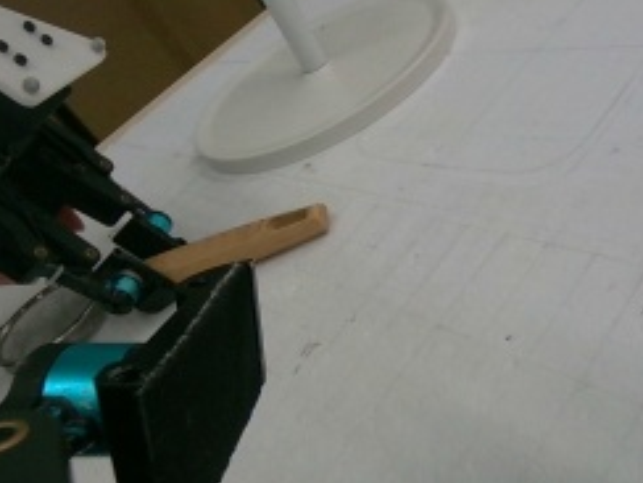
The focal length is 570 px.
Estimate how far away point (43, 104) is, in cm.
24.0
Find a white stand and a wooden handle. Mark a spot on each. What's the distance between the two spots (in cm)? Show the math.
White stand: at (328, 80), depth ≈ 39.4 cm
Wooden handle: at (259, 238), depth ≈ 28.5 cm
Difference in the image plane ≈ 11.7 cm
Depth difference = 39.4 - 28.5 = 10.9 cm
Straight-line distance = sqrt(difference in the image plane^2 + depth difference^2) = sqrt(11.7^2 + 10.9^2) = 16.0 cm
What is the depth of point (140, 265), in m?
0.283
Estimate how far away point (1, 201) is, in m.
0.243
